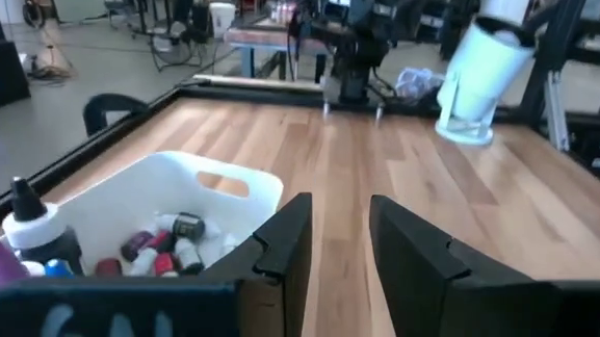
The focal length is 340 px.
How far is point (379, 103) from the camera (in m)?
0.684
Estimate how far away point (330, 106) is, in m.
0.687
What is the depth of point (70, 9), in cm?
488.8
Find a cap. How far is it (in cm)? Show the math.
Pixel: (28, 207)
Opposite edges: (29, 185), (29, 221)
Size in the image = 221 - 185 = 36 px
Real size ~ 2.1 cm
Distance from the camera = focal length * real size / size in the image = 340 * 2.1 / 36 = 19.8 cm
